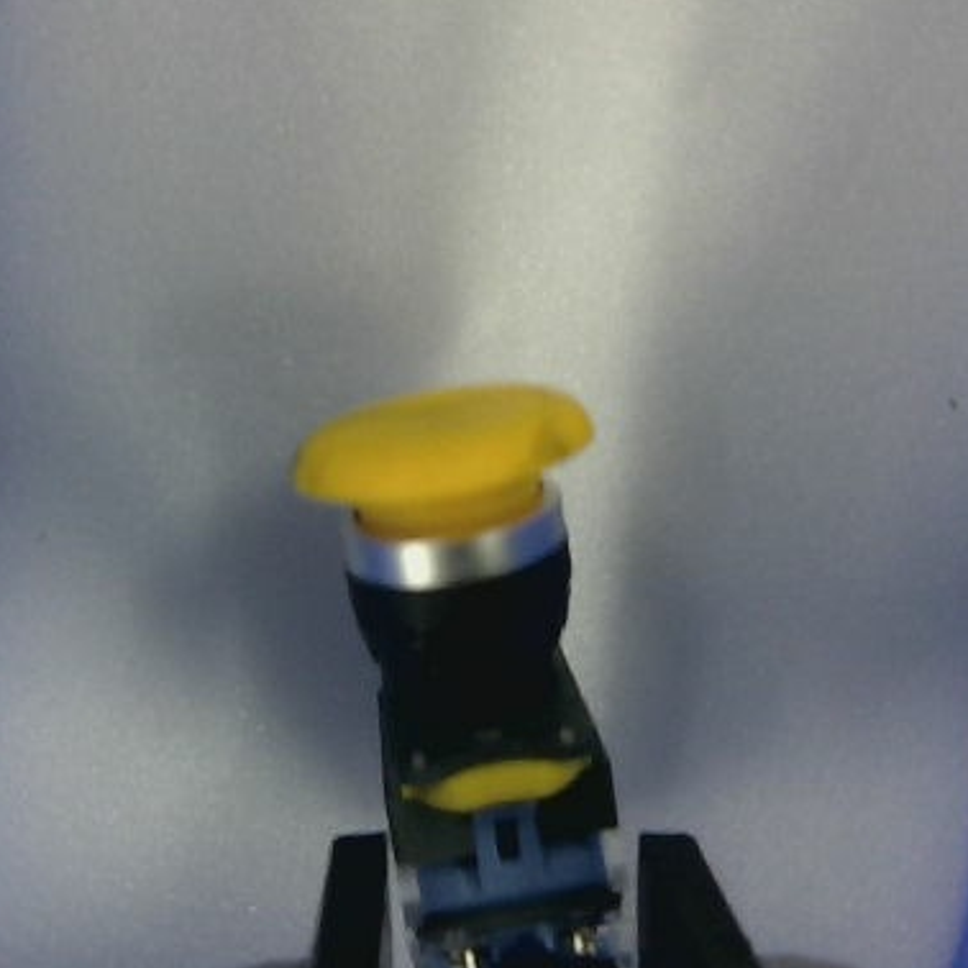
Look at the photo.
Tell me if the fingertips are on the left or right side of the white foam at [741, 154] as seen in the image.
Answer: left
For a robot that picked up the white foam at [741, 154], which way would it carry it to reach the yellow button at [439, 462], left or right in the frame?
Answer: left
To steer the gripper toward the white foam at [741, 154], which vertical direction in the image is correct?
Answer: up
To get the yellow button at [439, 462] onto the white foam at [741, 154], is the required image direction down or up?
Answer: up
